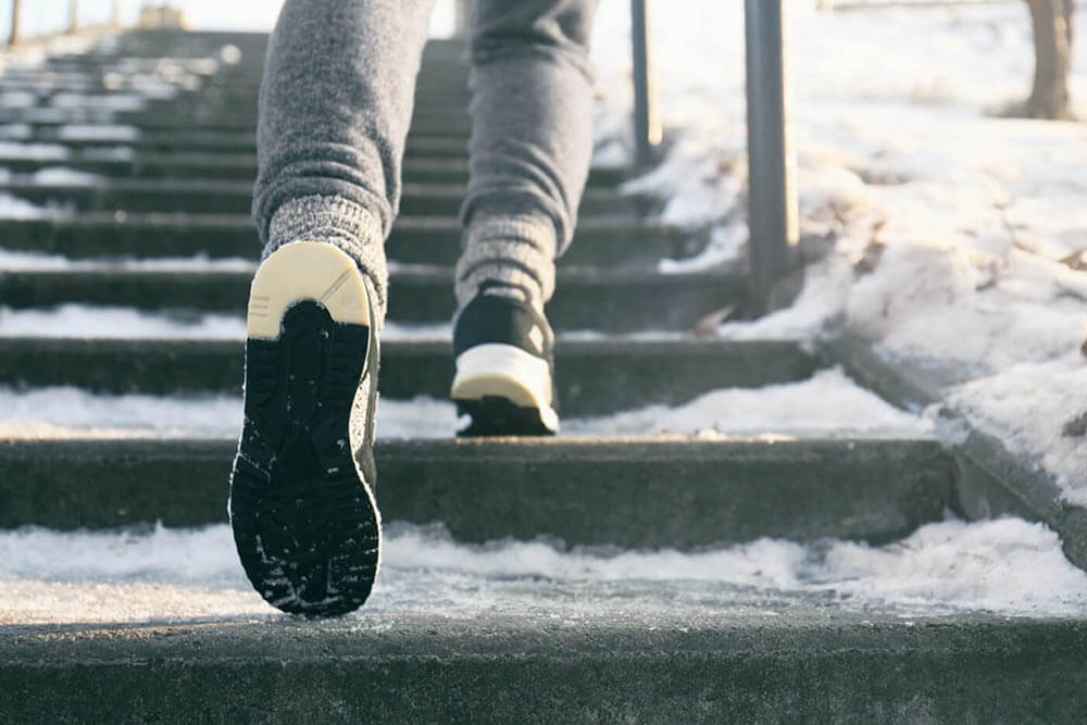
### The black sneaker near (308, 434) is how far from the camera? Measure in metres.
1.12 m.

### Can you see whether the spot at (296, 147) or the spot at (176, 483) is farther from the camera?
The spot at (176, 483).

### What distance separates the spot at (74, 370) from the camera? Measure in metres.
1.75 m.

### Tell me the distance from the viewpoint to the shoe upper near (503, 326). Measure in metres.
1.42 m.

